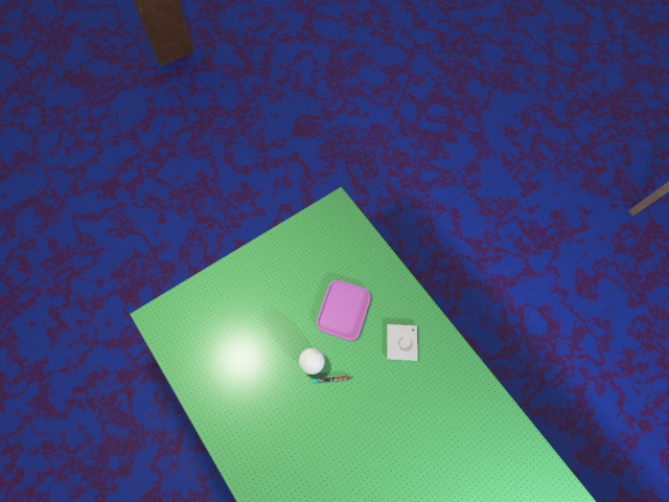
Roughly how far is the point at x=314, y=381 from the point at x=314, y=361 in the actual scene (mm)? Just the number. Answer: 63
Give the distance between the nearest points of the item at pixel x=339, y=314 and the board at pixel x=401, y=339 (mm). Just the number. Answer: 58
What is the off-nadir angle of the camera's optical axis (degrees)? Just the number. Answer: 23
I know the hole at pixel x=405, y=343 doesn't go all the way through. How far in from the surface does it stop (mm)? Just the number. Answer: 5
